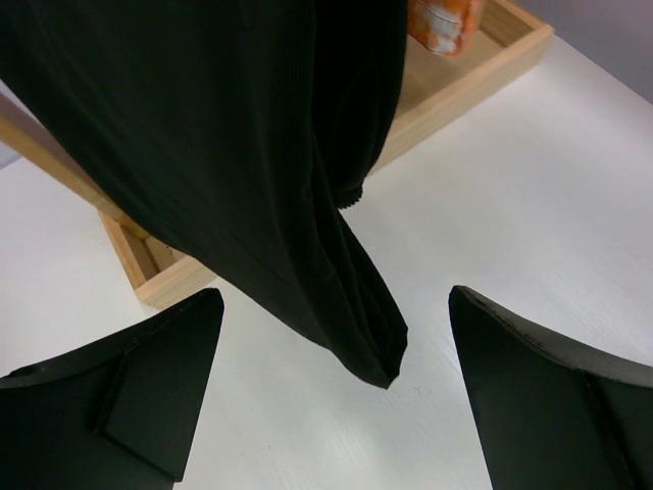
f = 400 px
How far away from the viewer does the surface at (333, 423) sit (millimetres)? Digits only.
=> 386
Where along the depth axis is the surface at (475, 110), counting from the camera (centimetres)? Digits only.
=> 50.3
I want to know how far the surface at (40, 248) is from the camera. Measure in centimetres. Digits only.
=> 50.9
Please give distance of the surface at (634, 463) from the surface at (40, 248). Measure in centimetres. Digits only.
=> 61.7
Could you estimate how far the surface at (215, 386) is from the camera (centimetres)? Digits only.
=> 41.5
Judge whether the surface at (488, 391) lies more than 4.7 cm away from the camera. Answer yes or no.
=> Yes.
